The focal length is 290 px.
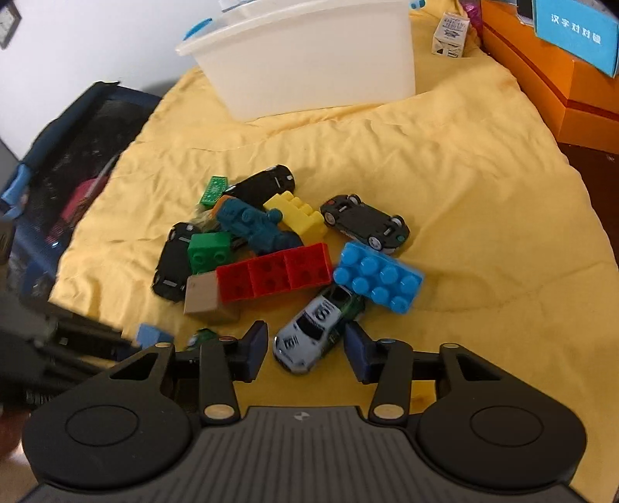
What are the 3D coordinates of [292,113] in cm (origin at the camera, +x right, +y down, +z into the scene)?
(-1.9, -18.1, 31.8)

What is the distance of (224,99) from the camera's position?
1.048ft

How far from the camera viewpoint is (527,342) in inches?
5.09

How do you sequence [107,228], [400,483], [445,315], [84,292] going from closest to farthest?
[400,483]
[445,315]
[84,292]
[107,228]

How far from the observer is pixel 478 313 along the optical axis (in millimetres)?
149

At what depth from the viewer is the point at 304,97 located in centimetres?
29.7

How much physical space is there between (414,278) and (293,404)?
100 millimetres

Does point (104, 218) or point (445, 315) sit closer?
point (445, 315)

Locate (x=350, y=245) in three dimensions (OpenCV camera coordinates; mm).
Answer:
(24, -10, 162)

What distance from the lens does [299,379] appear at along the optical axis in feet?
0.533

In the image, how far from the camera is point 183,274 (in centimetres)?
20.9

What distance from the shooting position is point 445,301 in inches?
6.30

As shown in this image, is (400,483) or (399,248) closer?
(400,483)

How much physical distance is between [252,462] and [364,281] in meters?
0.123

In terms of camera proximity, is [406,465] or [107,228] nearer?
[406,465]

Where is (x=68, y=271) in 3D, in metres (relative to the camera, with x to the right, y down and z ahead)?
(-0.333, 0.013, 0.299)

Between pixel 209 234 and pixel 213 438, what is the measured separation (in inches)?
7.10

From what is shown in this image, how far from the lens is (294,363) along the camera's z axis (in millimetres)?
154

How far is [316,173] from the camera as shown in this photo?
25.0 cm

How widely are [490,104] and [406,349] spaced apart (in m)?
0.284

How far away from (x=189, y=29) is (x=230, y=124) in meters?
0.697

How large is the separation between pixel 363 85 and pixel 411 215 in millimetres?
174

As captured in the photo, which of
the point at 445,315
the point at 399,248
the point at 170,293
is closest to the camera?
the point at 445,315
